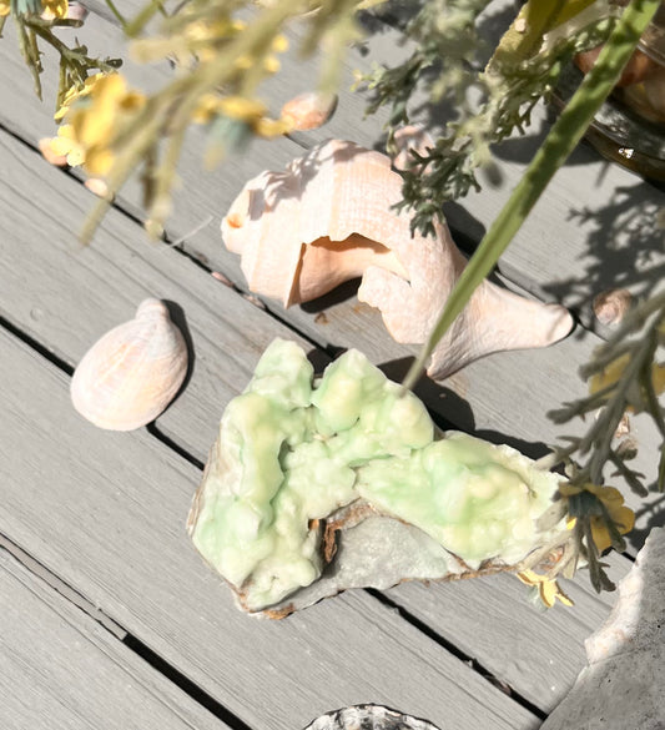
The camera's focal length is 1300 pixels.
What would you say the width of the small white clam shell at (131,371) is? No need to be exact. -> Around 5 cm, I'd say.
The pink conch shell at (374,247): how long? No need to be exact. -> Roughly 16 cm.
